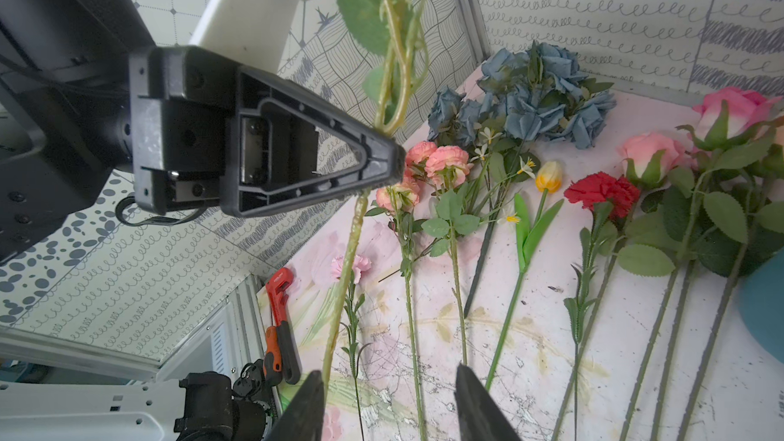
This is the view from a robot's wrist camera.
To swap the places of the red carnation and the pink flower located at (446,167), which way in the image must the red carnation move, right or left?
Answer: left
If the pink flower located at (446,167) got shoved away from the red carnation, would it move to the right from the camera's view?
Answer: no
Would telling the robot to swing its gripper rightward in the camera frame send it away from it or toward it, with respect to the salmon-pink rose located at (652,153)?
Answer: toward it
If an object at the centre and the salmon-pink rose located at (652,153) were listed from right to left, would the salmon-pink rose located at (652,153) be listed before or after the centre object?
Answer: before
